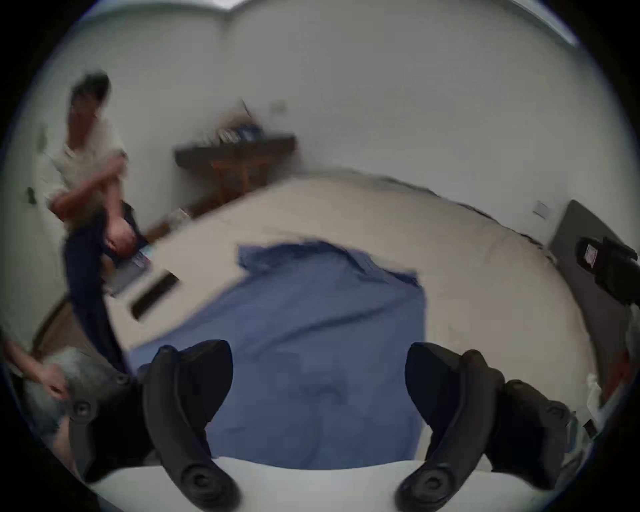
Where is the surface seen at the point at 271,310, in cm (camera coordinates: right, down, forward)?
(-9.1, 10.1, 33.7)

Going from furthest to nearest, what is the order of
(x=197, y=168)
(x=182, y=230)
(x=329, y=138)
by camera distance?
1. (x=197, y=168)
2. (x=329, y=138)
3. (x=182, y=230)

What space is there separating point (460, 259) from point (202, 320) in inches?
29.86

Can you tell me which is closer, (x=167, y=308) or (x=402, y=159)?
(x=167, y=308)

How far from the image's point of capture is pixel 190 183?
4.892 ft

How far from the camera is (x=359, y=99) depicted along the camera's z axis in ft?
3.20

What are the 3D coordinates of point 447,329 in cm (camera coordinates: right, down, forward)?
(27.8, 16.0, 33.5)

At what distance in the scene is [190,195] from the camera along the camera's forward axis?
154.9 cm

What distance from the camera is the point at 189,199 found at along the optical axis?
1558 mm

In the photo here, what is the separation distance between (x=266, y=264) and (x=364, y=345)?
274 millimetres

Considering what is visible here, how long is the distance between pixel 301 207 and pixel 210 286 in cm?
45.1

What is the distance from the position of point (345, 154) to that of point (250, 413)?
4.804 ft

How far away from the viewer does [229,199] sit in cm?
141.6

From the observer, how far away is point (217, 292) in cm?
35.1

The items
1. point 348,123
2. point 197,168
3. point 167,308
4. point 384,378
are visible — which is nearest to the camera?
point 384,378

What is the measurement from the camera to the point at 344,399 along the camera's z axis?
8.98 inches

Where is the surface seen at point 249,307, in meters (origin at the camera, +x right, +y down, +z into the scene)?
(-0.134, 0.096, 0.334)

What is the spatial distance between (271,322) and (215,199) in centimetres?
191.7

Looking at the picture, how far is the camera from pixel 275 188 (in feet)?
2.74

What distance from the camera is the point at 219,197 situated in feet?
4.44

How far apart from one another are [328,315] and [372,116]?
128.9 centimetres

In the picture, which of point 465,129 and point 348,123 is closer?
point 465,129
